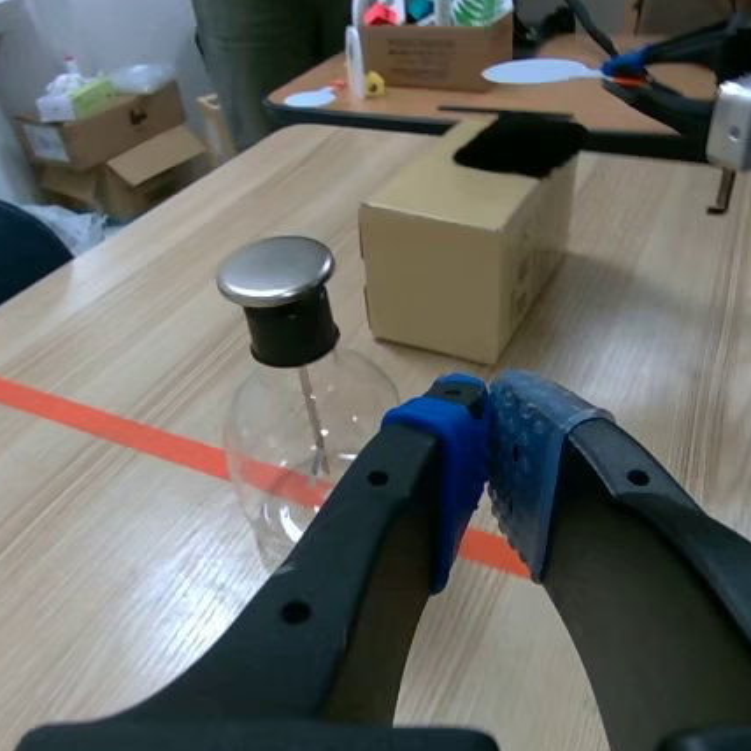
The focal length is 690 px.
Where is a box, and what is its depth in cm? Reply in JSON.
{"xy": [460, 241], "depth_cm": 42.3}
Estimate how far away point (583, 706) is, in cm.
29.2
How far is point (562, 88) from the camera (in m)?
0.92
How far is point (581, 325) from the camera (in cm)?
50.6
